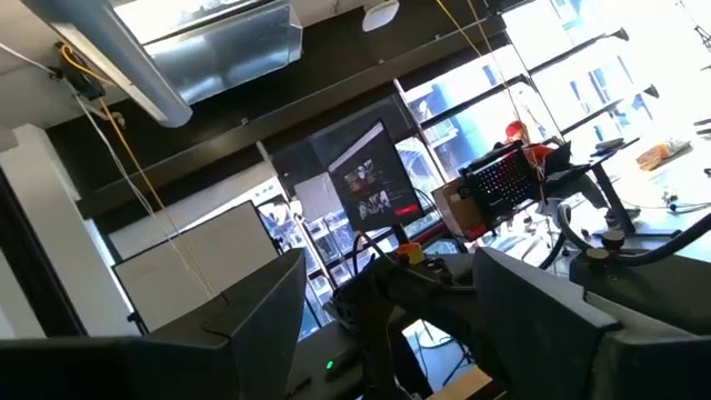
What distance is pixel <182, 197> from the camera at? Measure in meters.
3.3
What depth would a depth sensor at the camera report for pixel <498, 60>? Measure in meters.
4.1
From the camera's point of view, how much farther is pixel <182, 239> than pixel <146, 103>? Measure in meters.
1.0
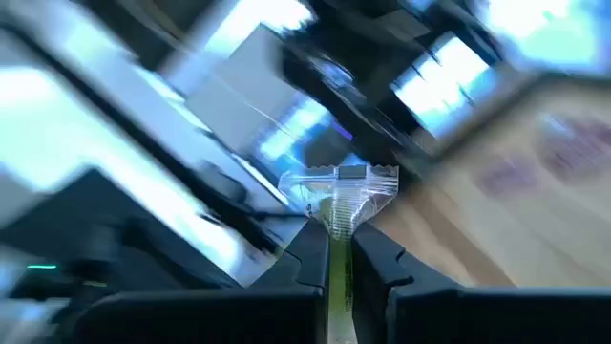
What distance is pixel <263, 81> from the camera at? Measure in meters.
3.2
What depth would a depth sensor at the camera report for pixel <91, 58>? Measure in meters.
3.2
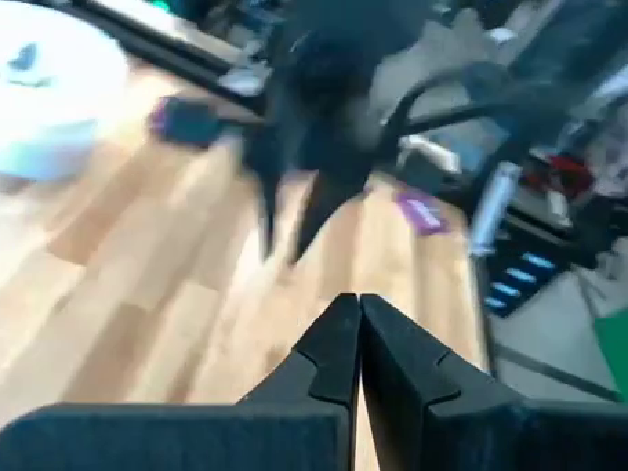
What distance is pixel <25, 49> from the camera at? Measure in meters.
0.5
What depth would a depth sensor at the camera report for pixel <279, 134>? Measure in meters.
0.3
